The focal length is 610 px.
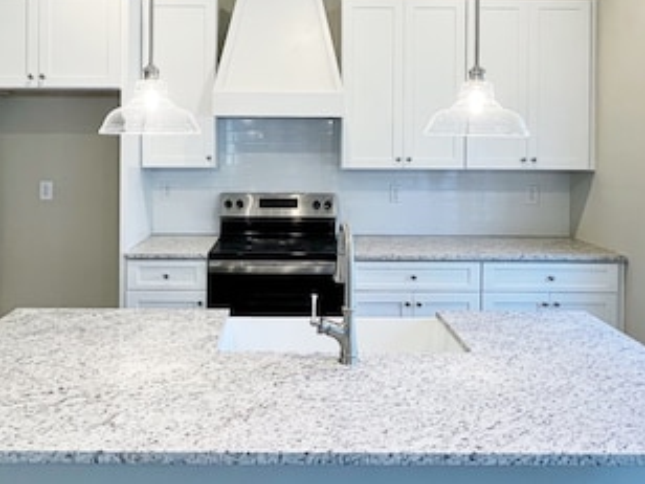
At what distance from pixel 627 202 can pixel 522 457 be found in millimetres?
2433

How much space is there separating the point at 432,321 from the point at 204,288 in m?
1.51

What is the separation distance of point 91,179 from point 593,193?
2.98 metres

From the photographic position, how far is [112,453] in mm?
1219

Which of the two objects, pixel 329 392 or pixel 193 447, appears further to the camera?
pixel 329 392

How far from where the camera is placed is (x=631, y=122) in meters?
3.18

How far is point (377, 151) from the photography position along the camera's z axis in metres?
3.50

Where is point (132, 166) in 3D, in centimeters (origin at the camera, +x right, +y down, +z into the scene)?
(-106, -43, 331)

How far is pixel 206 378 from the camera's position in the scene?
157 centimetres

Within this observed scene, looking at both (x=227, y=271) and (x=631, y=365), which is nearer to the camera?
(x=631, y=365)

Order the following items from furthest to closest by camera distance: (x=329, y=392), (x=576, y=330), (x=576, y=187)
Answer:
1. (x=576, y=187)
2. (x=576, y=330)
3. (x=329, y=392)

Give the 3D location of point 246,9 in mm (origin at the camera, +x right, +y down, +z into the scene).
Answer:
(-433, -1313, 3259)

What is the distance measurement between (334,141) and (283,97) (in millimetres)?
571

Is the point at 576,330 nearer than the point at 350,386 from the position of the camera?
No

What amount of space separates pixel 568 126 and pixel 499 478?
2.59 meters

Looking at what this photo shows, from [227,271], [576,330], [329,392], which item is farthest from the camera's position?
[227,271]

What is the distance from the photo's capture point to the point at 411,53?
3409 millimetres

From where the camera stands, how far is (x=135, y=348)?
176 cm

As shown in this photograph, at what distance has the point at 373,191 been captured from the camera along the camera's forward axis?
382 centimetres

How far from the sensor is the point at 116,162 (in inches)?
145

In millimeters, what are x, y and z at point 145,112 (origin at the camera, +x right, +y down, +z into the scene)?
(-520, -384, 1723)

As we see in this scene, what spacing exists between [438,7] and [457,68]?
364mm

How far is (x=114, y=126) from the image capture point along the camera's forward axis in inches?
69.7
